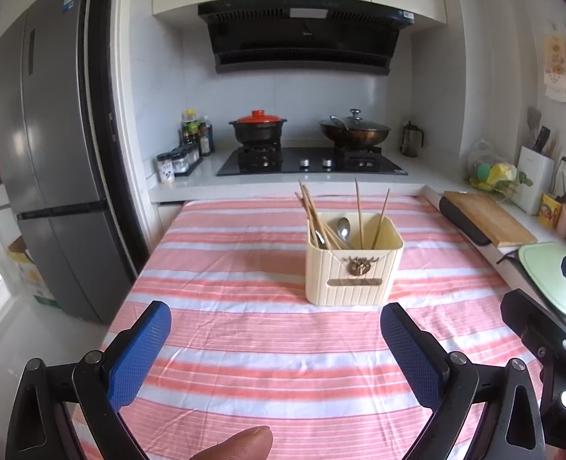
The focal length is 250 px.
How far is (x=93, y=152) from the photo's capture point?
2.131ft

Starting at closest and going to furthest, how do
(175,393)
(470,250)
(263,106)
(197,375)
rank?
(175,393)
(197,375)
(470,250)
(263,106)

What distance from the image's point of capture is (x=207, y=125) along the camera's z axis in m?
1.154

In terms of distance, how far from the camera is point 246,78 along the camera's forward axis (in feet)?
3.633

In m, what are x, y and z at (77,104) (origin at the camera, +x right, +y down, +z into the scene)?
(-0.697, -0.434, 0.554)

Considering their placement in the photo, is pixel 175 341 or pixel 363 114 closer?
pixel 175 341

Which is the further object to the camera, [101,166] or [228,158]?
[228,158]

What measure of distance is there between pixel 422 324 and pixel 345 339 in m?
0.146

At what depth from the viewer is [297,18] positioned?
31.04 inches

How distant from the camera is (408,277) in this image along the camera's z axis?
0.472 metres

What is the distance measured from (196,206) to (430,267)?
0.701 meters

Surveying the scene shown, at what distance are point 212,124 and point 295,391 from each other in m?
1.276

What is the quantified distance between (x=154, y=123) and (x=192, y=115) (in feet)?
1.050

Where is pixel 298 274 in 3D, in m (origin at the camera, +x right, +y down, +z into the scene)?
(0.032, 0.090, 0.498)

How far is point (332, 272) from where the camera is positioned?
1.268 ft

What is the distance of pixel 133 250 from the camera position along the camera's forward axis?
2.790 feet

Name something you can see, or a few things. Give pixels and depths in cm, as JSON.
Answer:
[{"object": "utensil holder", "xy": [353, 272], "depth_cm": 38.1}, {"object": "desk", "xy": [236, 354], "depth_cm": 34.3}]

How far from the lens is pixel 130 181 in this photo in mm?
711
